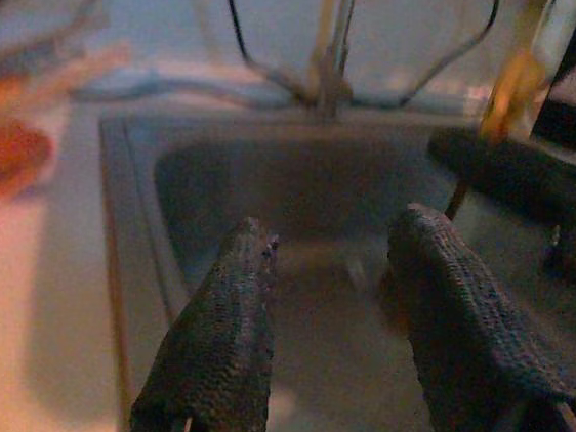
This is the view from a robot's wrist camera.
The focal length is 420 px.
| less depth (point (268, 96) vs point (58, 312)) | point (58, 312) |
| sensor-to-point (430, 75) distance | 59.9 centimeters |
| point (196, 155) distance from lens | 39.8 centimeters |
